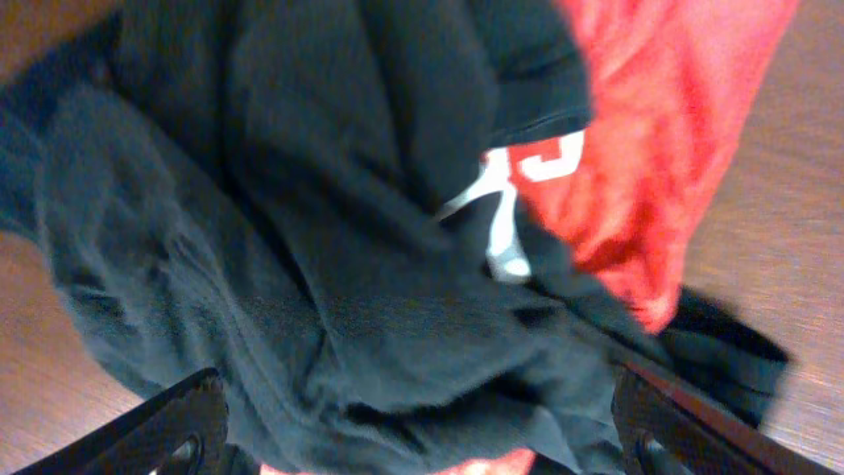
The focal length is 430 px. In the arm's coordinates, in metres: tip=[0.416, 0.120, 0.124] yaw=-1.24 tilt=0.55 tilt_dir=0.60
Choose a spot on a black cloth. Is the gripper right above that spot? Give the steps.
Black cloth: at (251, 176)
Going straight down, the gripper lands at: (438, 358)
Gap right in the image ~ -0.065 m
Gap up in the image ~ 0.058 m
Image right, in the arm's axes = (cos(yaw), sin(yaw)) = (cos(-1.24), sin(-1.24)) = (0.325, -0.946)
Image up, in the arm's axes = (-sin(yaw), cos(yaw)) = (0.946, 0.325)
Move = gap right * image right + gap up * image up = -0.065 * (0.325, -0.946) + 0.058 * (0.946, 0.325) = (0.034, 0.080) m
Goal = tip + move = (0.416, 0.120) + (0.034, 0.080) = (0.450, 0.200) m
Distance to move = sqrt(0.034**2 + 0.080**2) = 0.087 m
Lined up (within 0.02 m)? 0.087 >= 0.02, so no
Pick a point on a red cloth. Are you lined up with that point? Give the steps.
Red cloth: at (678, 53)
Going straight down, the gripper lands at: (438, 358)
Gap right in the image ~ 0.103 m
Gap up in the image ~ 0.128 m
Image right, in the arm's axes = (cos(yaw), sin(yaw)) = (cos(-1.24), sin(-1.24)) = (0.325, -0.946)
Image up, in the arm's axes = (-sin(yaw), cos(yaw)) = (0.946, 0.325)
Move = gap right * image right + gap up * image up = 0.103 * (0.325, -0.946) + 0.128 * (0.946, 0.325) = (0.155, -0.056) m
Goal = tip + move = (0.416, 0.120) + (0.155, -0.056) = (0.571, 0.064) m
Distance to move = sqrt(0.155**2 + (-0.056)**2) = 0.165 m
Lined up (within 0.02 m)? 0.165 >= 0.02, so no
